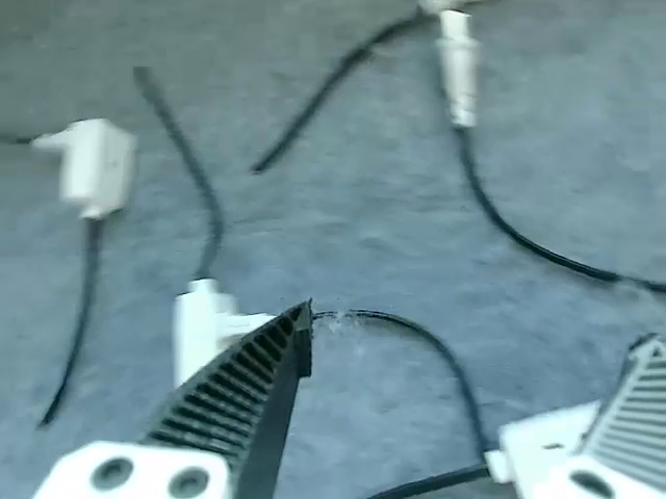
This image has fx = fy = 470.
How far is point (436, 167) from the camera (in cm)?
23.9
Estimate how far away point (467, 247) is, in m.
0.23
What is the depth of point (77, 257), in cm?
29.1
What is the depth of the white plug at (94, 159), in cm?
26.6
